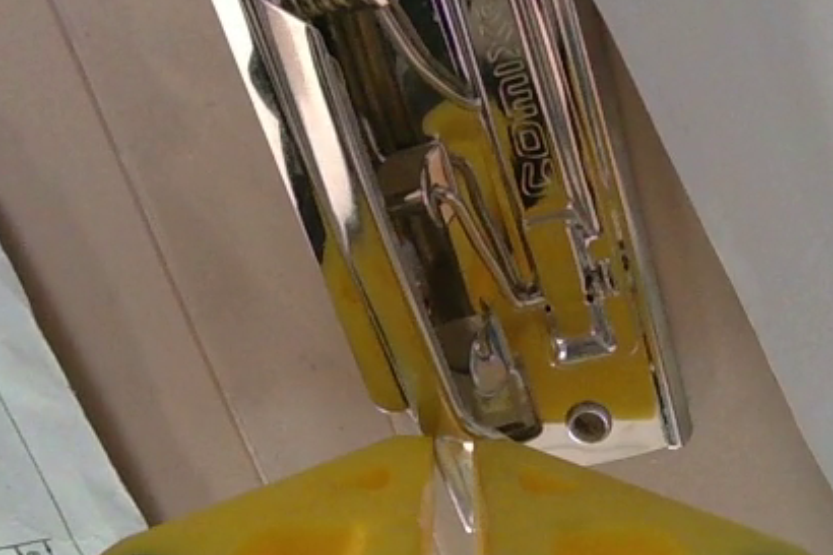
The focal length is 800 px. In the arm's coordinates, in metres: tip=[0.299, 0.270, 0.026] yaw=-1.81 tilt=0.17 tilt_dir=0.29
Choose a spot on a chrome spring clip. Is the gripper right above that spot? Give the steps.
Chrome spring clip: at (470, 214)
Going straight down, the gripper lands at: (460, 444)
Gap right in the picture ≈ 0.001 m
Gap up in the picture ≈ 0.030 m
Picture right, in the arm's axes = (cos(yaw), sin(yaw)) = (cos(-1.81), sin(-1.81)) = (-0.237, -0.972)
Picture up, in the arm's axes = (-sin(yaw), cos(yaw)) = (0.972, -0.237)
Move = gap right × picture right + gap up × picture up = 0.001 × (-0.237, -0.972) + 0.030 × (0.972, -0.237) = (0.029, -0.008) m
Goal = tip + move = (0.299, 0.270) + (0.029, -0.008) = (0.328, 0.262) m
Length of the move = √(0.029² + (-0.008)²) = 0.030 m
Lined up (within 0.02 m)? 0.030 ≥ 0.02, so no
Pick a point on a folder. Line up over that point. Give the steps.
Folder: at (45, 110)
Going straight down, the gripper lands at: (460, 444)
Gap right in the picture ≈ -0.051 m
Gap up in the picture ≈ 0.041 m
Picture right, in the arm's axes = (cos(yaw), sin(yaw)) = (cos(-1.81), sin(-1.81)) = (-0.237, -0.972)
Picture up, in the arm's axes = (-sin(yaw), cos(yaw)) = (0.972, -0.237)
Move = gap right × picture right + gap up × picture up = -0.051 × (-0.237, -0.972) + 0.041 × (0.972, -0.237) = (0.052, 0.040) m
Goal = tip + move = (0.299, 0.270) + (0.052, 0.040) = (0.351, 0.310) m
Length of the move = √(0.052² + 0.040²) = 0.066 m
Lined up to begin with (within 0.02 m)? 0.066 ≥ 0.02, so no
